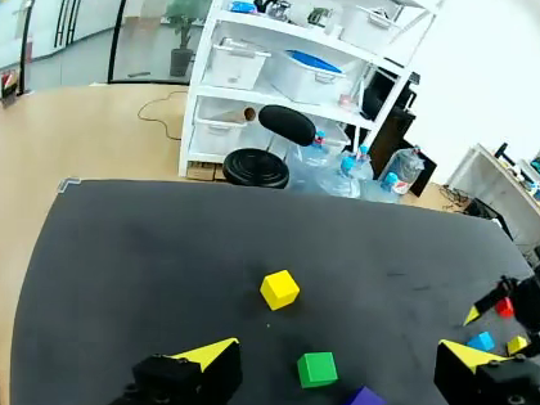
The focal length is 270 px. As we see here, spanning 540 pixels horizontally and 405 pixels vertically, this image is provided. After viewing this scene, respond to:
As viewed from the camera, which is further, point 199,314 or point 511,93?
point 511,93

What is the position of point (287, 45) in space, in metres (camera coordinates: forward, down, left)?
(1.574, -1.035, -0.049)

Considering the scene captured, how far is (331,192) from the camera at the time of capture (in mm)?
1290

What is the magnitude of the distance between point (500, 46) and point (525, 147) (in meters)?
1.29

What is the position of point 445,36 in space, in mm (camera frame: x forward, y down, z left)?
(1510, -1395, -1228)

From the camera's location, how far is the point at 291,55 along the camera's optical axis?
1468 millimetres

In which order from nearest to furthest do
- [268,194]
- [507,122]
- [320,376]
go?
[320,376] < [268,194] < [507,122]

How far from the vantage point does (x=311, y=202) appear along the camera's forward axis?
47.0 cm

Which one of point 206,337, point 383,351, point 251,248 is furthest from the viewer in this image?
point 251,248

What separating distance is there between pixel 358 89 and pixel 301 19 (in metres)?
0.71

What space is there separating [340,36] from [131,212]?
4.698 ft

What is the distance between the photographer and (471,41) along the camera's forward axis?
1480mm

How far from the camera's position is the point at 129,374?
19.7 cm

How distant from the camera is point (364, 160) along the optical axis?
1.53 meters

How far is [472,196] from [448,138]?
0.99 meters

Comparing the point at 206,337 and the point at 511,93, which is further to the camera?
the point at 511,93

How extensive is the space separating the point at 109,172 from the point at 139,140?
1.327 ft

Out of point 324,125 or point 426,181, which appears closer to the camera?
point 324,125

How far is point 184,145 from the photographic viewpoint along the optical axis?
1524 mm

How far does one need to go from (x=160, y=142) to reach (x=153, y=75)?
161.5cm

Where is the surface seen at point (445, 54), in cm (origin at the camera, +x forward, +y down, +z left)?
(160.5, -127.2, -127.5)

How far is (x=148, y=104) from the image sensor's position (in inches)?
91.32

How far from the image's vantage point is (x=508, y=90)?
65.07 inches
